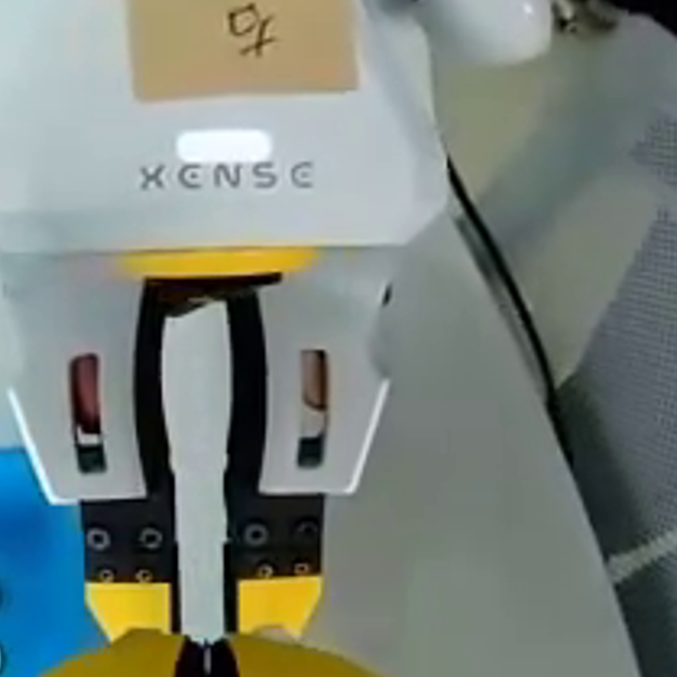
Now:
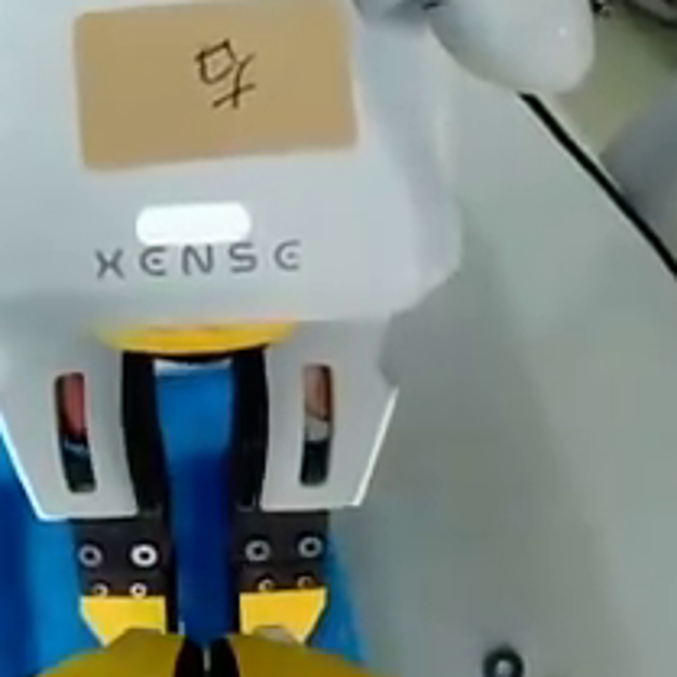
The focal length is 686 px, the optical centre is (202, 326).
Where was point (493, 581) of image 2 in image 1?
hidden
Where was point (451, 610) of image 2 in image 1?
hidden
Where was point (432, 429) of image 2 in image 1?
hidden
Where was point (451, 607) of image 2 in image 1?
hidden
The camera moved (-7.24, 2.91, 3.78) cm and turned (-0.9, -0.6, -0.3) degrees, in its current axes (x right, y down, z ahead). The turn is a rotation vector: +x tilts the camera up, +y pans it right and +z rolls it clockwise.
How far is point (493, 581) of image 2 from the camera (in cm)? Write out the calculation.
Match in image 1: hidden, so can't triangulate
Depth by eye ≈ 21.7 cm
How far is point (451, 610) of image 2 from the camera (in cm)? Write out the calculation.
Match in image 1: hidden, so can't triangulate
Depth by eye ≈ 21.2 cm
